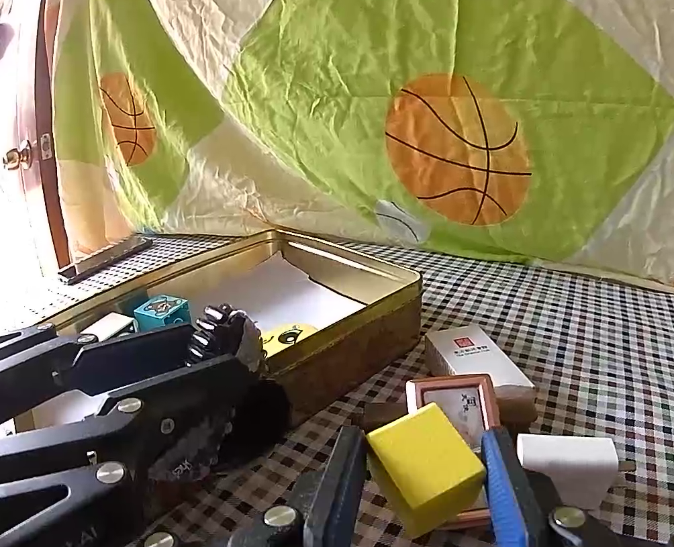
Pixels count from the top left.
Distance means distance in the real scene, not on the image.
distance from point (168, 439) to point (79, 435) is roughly 33 millimeters
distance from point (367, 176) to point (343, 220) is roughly 76 millimeters
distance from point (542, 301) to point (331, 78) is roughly 323 millimeters
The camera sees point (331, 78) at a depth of 422 millimeters.
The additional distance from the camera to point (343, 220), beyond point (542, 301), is 162 millimeters.
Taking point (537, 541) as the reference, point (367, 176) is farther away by 396 millimeters.
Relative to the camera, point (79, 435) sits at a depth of 85 millimeters.
